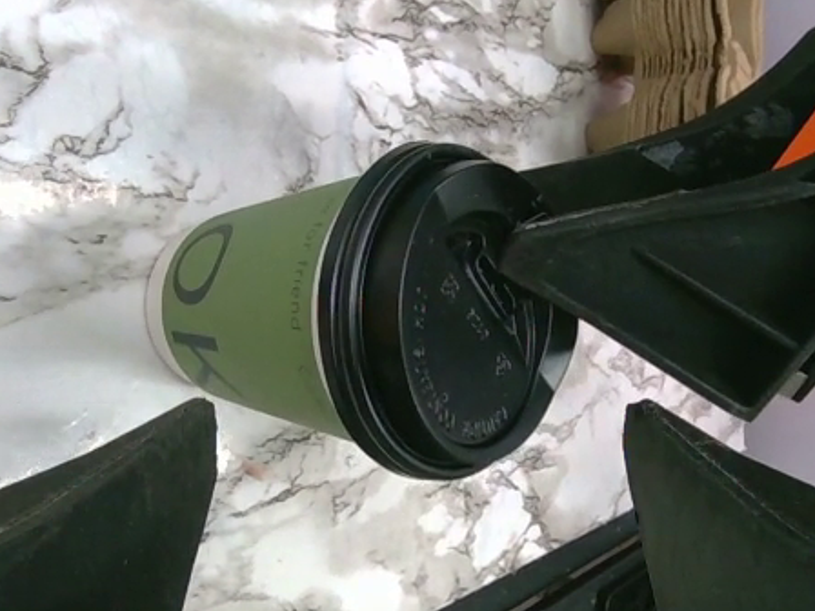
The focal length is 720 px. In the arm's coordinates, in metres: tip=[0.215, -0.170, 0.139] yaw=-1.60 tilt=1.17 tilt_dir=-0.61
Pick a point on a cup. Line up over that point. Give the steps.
Cup: pixel (346, 308)
Going straight down, the gripper lands at: (351, 408)
Gap right in the image: about -0.004 m
Gap up in the image: about 0.022 m
Image right, in the arm's axes = (cos(yaw), sin(yaw)) = (cos(-1.60), sin(-1.60)) = (-0.029, -1.000)
Image up, in the arm's axes = (-sin(yaw), cos(yaw)) = (1.000, -0.029)
Move = gap right * image right + gap up * image up = -0.004 * (-0.029, -1.000) + 0.022 * (1.000, -0.029) = (0.022, 0.003) m
Target = tip + move = (0.215, -0.170) + (0.022, 0.003) = (0.237, -0.167) m
Distance to move = sqrt(0.022^2 + 0.003^2) = 0.022 m
Lined up already (within 0.02 m)? 0.022 >= 0.02, so no
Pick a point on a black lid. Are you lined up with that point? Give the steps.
Black lid: pixel (448, 360)
Going straight down, the gripper lands at: (351, 408)
Gap right in the image: about 0.023 m
Gap up in the image: about 0.010 m
Image right, in the arm's axes = (cos(yaw), sin(yaw)) = (cos(-1.60), sin(-1.60)) = (-0.029, -1.000)
Image up, in the arm's axes = (-sin(yaw), cos(yaw)) = (1.000, -0.029)
Move = gap right * image right + gap up * image up = 0.023 * (-0.029, -1.000) + 0.010 * (1.000, -0.029) = (0.009, -0.023) m
Target = tip + move = (0.215, -0.170) + (0.009, -0.023) = (0.224, -0.193) m
Distance to move = sqrt(0.009^2 + (-0.023)^2) = 0.025 m
Lined up (within 0.02 m)? 0.025 >= 0.02, so no
